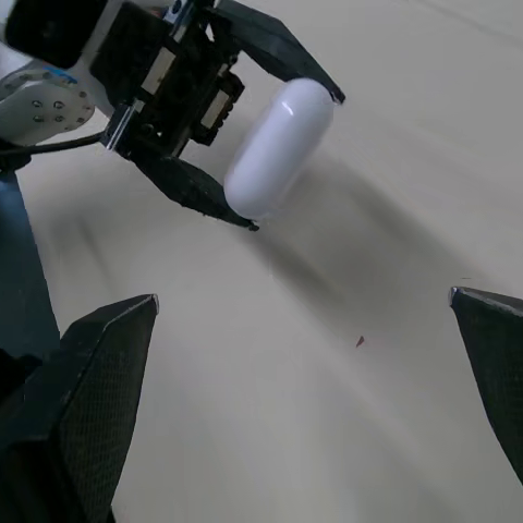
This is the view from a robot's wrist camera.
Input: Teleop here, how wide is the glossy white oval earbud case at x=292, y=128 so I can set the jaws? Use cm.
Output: 2.3 centimeters.
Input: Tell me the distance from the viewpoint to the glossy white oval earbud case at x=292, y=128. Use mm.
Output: 144 millimeters.
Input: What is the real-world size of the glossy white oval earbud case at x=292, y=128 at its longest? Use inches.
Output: 2.1 inches.
